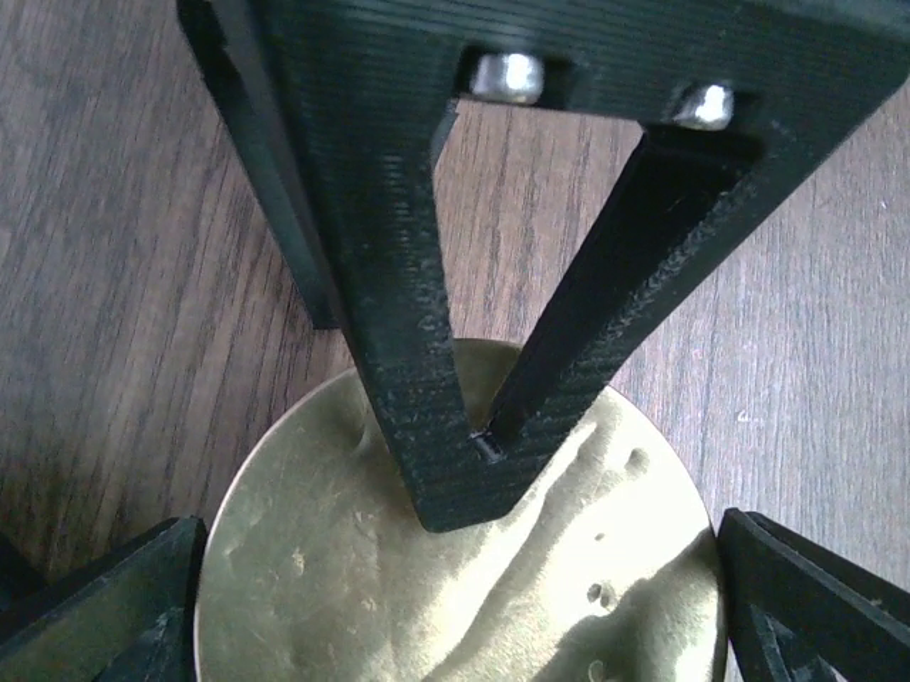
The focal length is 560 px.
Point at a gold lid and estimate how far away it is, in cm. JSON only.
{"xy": [327, 583], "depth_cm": 8.6}
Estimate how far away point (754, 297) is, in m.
0.170
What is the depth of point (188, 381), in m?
0.154
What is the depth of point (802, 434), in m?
0.166
